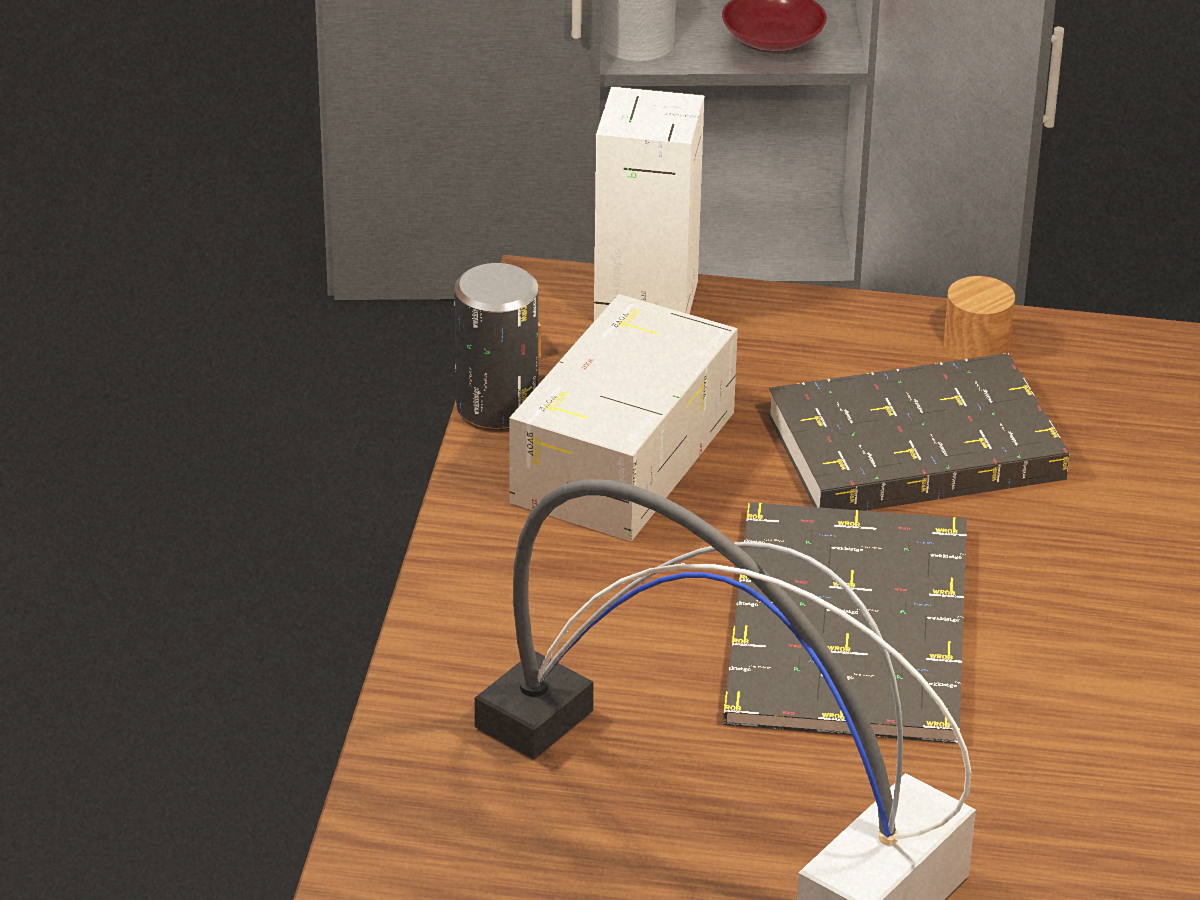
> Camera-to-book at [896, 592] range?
2.60m
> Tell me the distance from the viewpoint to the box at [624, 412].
2.65m
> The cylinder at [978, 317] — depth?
2.83m
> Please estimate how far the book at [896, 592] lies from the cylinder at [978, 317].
0.33m
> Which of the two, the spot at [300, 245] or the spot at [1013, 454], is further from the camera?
the spot at [300, 245]
